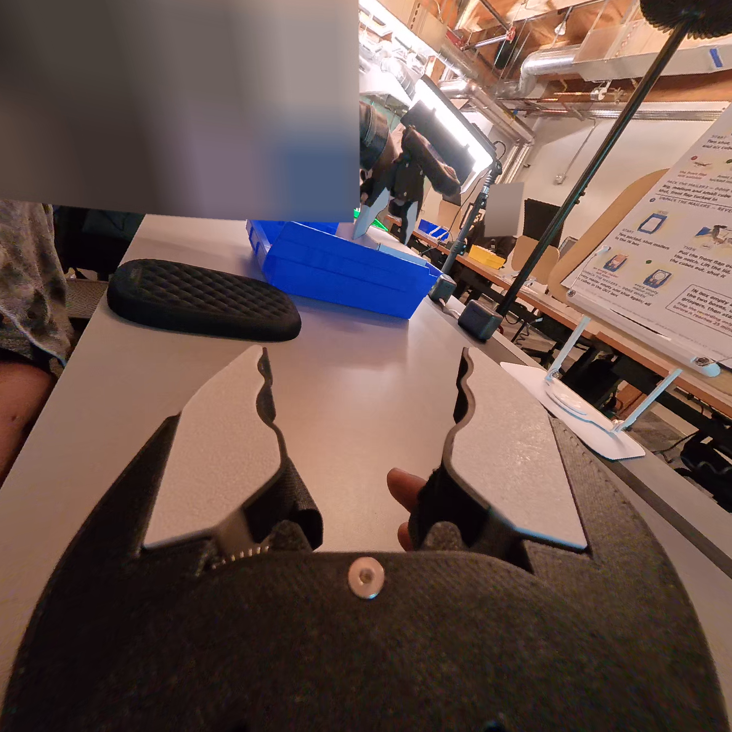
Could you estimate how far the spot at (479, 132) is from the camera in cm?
78.9cm
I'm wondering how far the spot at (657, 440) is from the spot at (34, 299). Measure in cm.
401.5cm
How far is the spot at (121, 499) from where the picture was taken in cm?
6.5cm
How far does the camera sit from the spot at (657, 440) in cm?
285.2cm
